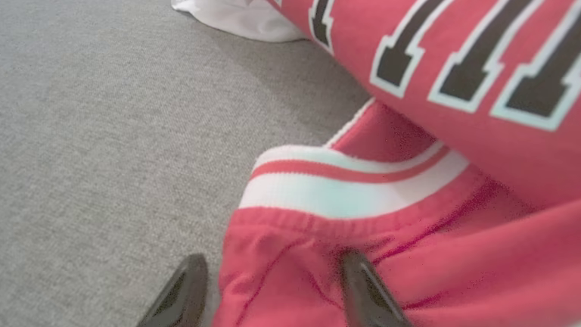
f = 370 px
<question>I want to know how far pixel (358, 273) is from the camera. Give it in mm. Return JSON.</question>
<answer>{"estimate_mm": 90}</answer>
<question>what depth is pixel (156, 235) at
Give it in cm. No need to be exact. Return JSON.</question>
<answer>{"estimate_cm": 11}</answer>
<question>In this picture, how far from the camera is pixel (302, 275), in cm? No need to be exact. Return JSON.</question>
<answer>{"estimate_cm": 9}</answer>
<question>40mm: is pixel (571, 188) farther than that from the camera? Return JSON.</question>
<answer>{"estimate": true}</answer>
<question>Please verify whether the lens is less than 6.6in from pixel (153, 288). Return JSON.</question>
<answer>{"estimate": true}</answer>
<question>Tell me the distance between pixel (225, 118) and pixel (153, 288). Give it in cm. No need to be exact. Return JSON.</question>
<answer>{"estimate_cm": 7}</answer>
